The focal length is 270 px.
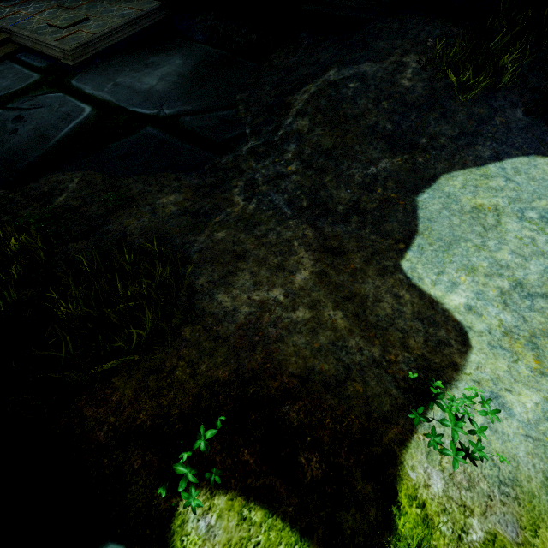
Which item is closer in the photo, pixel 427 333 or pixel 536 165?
pixel 427 333

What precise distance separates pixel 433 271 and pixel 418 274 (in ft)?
0.55

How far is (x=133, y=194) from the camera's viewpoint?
13.4 ft

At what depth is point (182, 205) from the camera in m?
3.86

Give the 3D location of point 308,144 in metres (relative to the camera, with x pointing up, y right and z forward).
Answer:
(1.97, 0.53, 4.16)

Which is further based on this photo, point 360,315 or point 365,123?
point 365,123

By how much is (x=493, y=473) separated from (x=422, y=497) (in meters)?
0.51

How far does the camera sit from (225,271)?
9.96 feet

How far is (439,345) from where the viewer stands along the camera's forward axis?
7.79 ft

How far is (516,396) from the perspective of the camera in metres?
2.08

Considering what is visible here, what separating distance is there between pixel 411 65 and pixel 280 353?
4767 mm

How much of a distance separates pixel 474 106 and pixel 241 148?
3.43 metres

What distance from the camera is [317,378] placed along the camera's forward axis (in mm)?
2205

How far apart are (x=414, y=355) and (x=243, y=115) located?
489 centimetres

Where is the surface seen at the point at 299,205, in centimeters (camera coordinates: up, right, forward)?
(93, 34, 369)

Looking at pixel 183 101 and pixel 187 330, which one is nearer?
pixel 187 330

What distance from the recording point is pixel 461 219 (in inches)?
125

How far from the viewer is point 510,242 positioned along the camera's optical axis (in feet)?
9.61

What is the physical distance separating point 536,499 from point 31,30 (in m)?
12.7

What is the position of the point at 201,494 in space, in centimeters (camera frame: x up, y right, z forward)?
(-137, -45, 170)

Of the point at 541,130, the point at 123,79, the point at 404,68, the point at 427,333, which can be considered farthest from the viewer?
the point at 123,79

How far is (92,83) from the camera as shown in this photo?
20.3ft

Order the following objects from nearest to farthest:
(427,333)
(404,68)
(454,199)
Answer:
(427,333)
(454,199)
(404,68)
